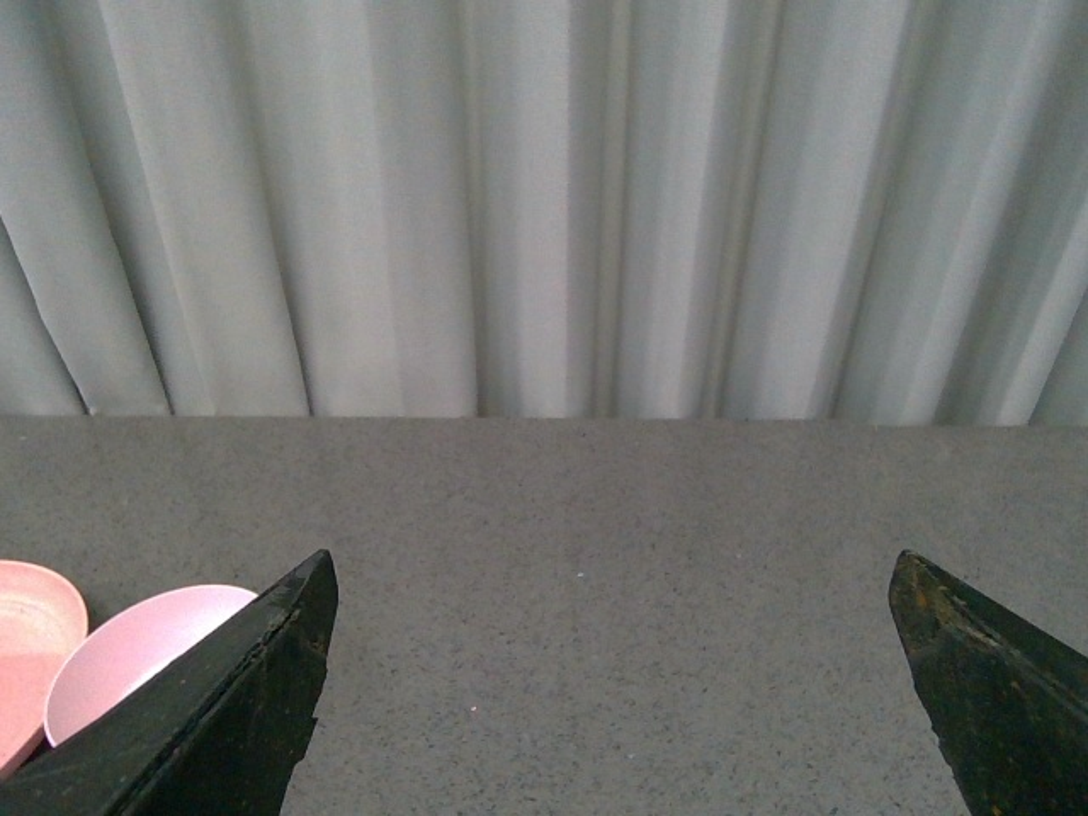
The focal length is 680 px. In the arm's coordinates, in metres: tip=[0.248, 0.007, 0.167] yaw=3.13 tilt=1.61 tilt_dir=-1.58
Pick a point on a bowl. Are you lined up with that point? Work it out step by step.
Bowl: pixel (128, 655)
Where the gripper would land if lowered straight down: below the picture
Gap right in the picture ≈ -0.262 m
Gap up in the picture ≈ 0.207 m
Picture right, in the arm's axes = (cos(yaw), sin(yaw)) = (cos(3.13), sin(3.13)) = (-1.000, 0.012)
Picture up, in the arm's axes = (-sin(yaw), cos(yaw)) = (-0.012, -1.000)
Move = gap right × picture right + gap up × picture up = -0.262 × (-1.000, 0.012) + 0.207 × (-0.012, -1.000) = (0.260, -0.210) m
New position = tip + move = (0.248, 0.007) + (0.260, -0.210) = (0.508, -0.203) m
Distance to move = √(0.260² + (-0.210)²) = 0.334 m
Lined up (within 0.02 m)? 0.334 ≥ 0.02, so no
